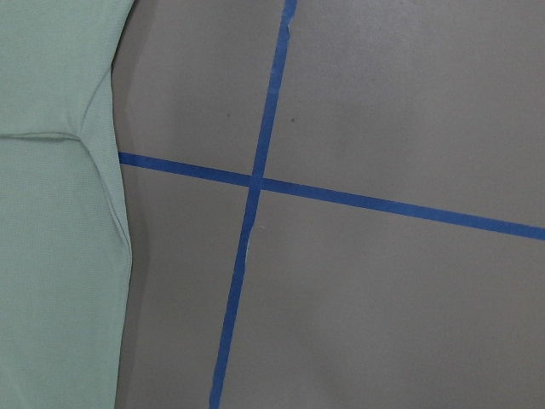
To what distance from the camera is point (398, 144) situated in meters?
0.328

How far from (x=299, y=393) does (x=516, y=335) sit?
0.621ft

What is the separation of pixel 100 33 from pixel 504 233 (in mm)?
379

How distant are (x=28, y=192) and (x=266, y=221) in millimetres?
208

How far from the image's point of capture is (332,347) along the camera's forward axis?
336 millimetres

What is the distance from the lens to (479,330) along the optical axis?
33.0 cm

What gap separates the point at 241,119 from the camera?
1.095 ft

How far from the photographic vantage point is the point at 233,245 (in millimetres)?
337

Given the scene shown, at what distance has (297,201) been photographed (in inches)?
13.14

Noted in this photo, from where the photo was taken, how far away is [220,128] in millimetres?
335

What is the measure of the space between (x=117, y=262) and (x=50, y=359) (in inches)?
4.17

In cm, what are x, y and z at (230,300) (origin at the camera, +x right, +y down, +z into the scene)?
(-3.7, 8.4, 33.9)

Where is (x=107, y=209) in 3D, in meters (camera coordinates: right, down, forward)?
(-0.143, 0.005, 0.340)

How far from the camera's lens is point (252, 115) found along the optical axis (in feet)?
1.093

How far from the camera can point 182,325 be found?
1.121ft

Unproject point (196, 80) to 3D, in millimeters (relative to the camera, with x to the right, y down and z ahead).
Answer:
(-66, -104, 335)

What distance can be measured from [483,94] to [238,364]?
307mm

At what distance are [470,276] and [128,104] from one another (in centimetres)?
32.4
